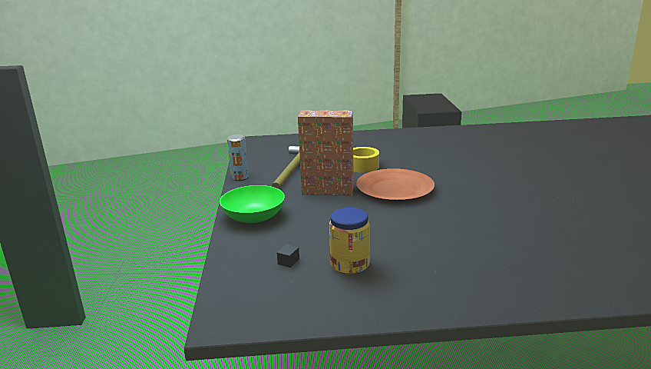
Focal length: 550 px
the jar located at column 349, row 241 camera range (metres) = 1.1
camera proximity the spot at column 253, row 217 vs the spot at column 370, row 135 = spot at column 253, row 217
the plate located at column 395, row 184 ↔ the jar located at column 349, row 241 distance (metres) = 0.5
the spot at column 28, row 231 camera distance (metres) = 2.3
